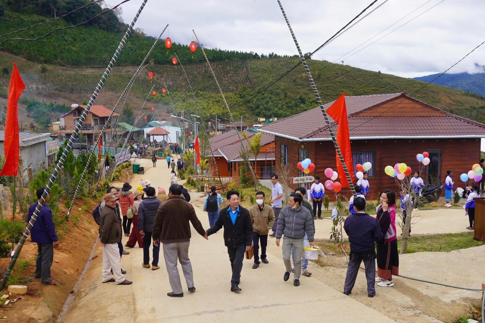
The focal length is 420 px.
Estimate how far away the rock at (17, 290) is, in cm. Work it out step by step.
Opposite edges: (7, 288), (26, 290)
Physical size ≈ 30.7 cm
Apparent size = √((26 - 7)² + (290 - 288)²) = 19 px
Depth = focal length · physical size / apparent size = 420 · 30.7 / 19 = 678.6 cm
